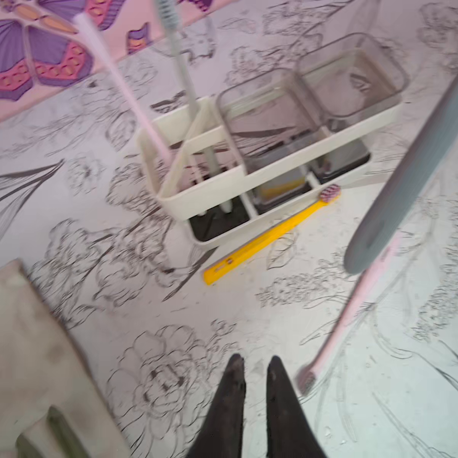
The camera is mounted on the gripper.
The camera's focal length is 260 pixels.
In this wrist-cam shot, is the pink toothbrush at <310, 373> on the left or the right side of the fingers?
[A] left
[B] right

B

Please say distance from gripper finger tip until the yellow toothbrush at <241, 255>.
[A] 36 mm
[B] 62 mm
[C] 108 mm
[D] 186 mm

D

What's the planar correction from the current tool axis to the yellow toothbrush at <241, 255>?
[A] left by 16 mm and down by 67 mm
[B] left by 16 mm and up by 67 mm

A

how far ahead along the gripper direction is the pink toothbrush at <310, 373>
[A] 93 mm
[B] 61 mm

A

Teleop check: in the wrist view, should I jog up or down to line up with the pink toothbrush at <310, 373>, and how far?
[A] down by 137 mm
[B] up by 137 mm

A

